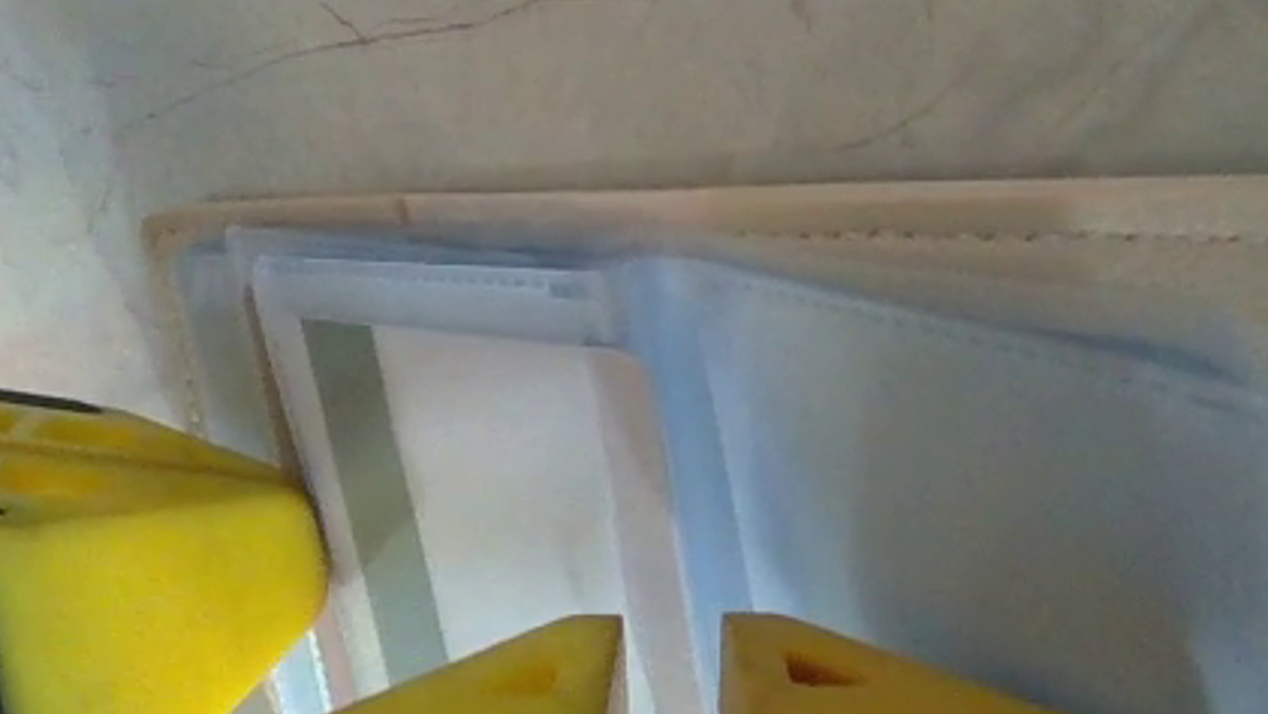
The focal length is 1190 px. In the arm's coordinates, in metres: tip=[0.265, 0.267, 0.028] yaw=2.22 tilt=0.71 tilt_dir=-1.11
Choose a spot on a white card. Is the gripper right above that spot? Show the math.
White card: at (486, 501)
Where the gripper would land: (784, 586)
Error right in the picture ≈ -0.035 m
Error up in the picture ≈ -0.003 m
Picture right, in the arm's axes = (cos(yaw), sin(yaw)) = (cos(2.22), sin(2.22)) = (-0.605, 0.797)
Picture up, in the arm's axes = (-sin(yaw), cos(yaw)) = (-0.797, -0.605)
Move = error right × picture right + error up × picture up = -0.035 × (-0.605, 0.797) + (-0.003) × (-0.797, -0.605) = (0.024, -0.026) m
Target = tip + move = (0.265, 0.267) + (0.024, -0.026) = (0.289, 0.241) m
Length of the move = √(0.024² + (-0.026)²) = 0.035 m
Lined up (within 0.02 m)? 0.035 ≥ 0.02, so no
